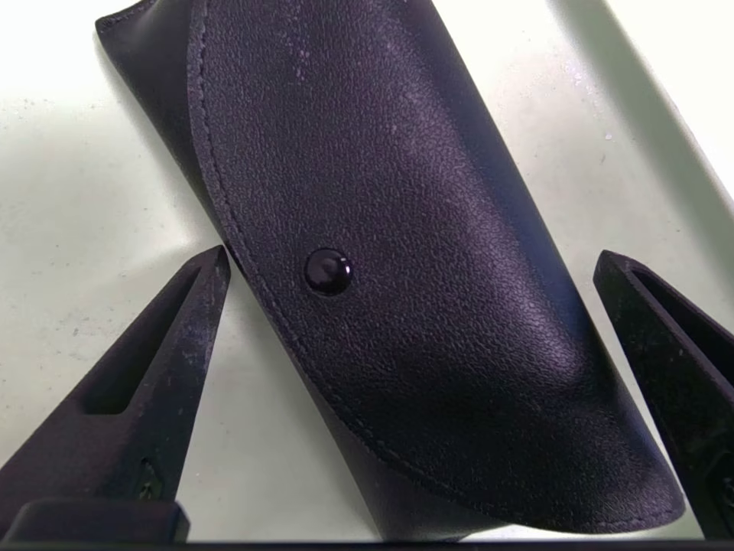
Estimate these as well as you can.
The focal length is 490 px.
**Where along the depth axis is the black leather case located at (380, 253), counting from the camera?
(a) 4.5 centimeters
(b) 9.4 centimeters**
(b) 9.4 centimeters

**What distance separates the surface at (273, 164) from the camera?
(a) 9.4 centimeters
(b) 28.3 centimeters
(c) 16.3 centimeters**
(a) 9.4 centimeters

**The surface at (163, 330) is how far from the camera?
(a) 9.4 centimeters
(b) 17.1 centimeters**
(a) 9.4 centimeters

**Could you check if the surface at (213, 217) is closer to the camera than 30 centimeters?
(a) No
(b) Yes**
(b) Yes

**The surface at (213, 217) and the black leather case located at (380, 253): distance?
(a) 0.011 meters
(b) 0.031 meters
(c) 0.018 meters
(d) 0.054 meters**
(d) 0.054 meters

